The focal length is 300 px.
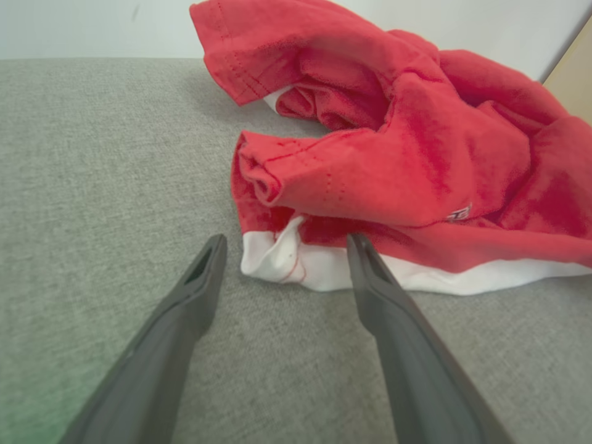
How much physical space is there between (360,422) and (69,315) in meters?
0.085

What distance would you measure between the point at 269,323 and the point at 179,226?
0.047 metres

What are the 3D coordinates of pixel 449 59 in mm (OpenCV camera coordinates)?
(91, -96, 180)

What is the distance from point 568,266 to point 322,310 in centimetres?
14.0

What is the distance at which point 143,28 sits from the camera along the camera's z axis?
381mm

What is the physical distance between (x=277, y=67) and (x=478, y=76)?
4.60 inches

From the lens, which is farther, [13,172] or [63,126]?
[63,126]

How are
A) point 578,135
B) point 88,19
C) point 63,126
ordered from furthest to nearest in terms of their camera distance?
1. point 88,19
2. point 578,135
3. point 63,126

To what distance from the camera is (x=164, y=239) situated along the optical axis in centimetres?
10.0

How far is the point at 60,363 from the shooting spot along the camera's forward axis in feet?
0.220

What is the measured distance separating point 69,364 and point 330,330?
0.072m

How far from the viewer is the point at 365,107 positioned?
6.76 inches

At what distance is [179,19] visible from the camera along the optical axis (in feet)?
1.292

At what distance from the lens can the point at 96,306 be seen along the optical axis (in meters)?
0.079

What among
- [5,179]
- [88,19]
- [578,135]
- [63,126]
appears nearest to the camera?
[5,179]

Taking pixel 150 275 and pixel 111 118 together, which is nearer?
pixel 150 275

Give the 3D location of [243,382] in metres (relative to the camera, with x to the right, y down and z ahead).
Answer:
(-0.014, 0.043, 0.078)

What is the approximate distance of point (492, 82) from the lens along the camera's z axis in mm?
176

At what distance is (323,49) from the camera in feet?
0.533

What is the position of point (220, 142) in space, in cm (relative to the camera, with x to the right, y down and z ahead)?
(-3.7, -4.0, 14.9)

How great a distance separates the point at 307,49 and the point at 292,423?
171 mm

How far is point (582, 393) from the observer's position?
4.39 inches
